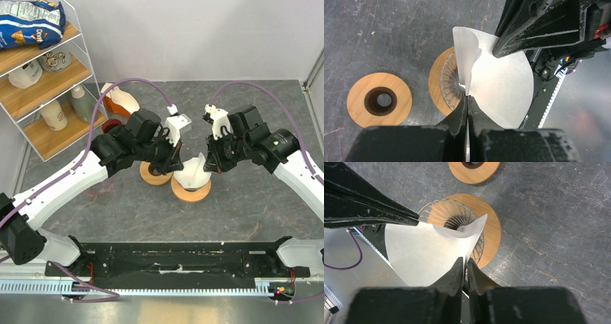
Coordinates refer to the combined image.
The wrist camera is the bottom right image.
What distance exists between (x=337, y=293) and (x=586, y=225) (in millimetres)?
884

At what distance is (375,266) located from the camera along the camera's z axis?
503mm

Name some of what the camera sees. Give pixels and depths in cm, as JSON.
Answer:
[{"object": "filter", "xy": [422, 253], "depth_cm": 17.5}, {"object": "dripper", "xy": [454, 216], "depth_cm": 22.0}]

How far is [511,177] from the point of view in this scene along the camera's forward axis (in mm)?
315

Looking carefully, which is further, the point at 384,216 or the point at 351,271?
the point at 351,271

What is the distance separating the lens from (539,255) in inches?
12.82

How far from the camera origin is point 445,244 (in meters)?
0.164

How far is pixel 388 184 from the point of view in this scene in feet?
1.393

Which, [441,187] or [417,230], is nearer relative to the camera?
[417,230]

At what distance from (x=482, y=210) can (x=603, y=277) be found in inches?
11.60

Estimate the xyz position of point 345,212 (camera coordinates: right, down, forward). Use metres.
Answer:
(-0.077, -0.020, 0.092)

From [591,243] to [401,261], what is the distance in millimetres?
348

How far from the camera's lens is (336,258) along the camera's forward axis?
22.39 inches

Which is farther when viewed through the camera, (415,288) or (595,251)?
(595,251)

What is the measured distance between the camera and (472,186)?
1.135 feet

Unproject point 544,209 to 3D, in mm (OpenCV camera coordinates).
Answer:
(164, -72, 305)

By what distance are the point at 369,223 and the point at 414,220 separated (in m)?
0.042

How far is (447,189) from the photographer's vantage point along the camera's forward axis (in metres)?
0.368
